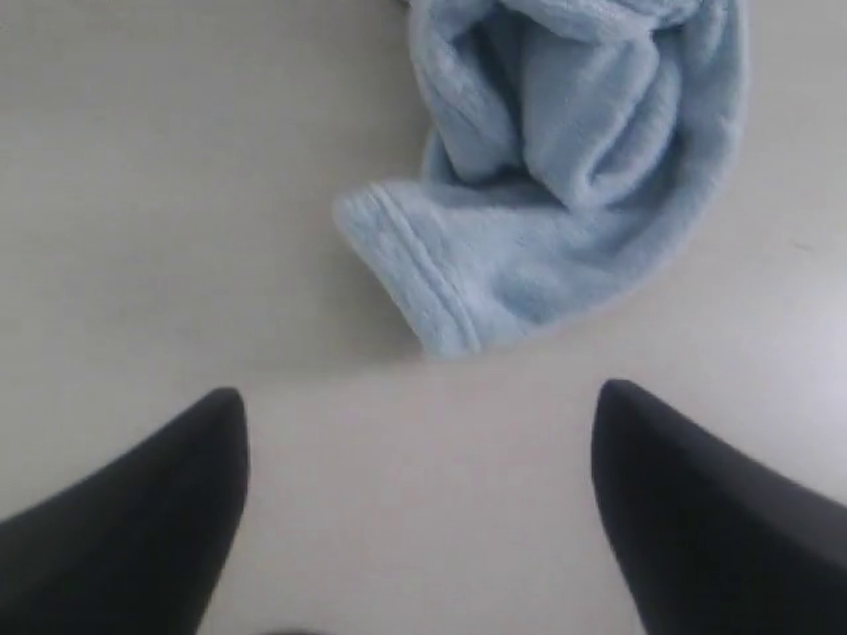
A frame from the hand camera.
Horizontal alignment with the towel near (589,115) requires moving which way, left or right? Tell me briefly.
Should be right.

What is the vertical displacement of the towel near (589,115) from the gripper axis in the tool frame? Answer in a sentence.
The towel near (589,115) is 44 millimeters up.

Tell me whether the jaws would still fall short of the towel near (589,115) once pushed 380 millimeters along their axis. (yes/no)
no

